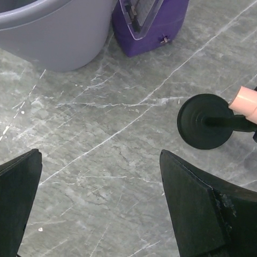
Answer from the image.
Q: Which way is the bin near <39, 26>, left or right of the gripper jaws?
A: Left
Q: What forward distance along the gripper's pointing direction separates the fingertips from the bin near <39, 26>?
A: About 0.102 m
